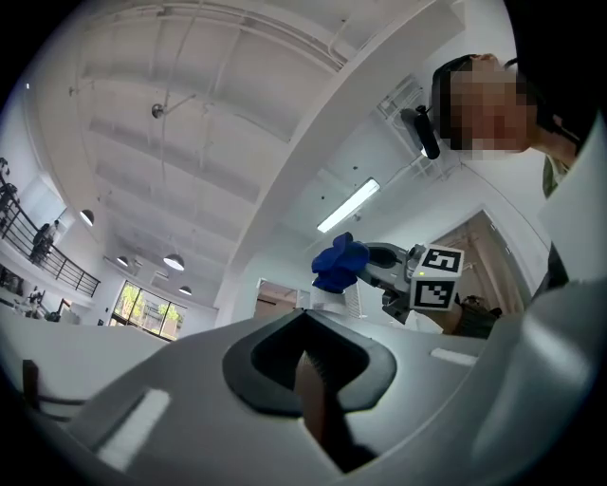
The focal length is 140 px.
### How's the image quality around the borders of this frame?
The fisheye lens bends the scene and the corners go black.

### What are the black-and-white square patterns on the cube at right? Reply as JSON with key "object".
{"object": "fiducial markers"}

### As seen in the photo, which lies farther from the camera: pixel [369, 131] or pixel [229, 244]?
pixel [229, 244]

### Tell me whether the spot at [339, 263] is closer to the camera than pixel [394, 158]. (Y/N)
Y

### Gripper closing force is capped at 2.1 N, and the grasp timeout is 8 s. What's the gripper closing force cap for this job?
The closing force is capped at 2.1 N.

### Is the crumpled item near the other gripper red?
No, the crumpled item by that gripper is blue.

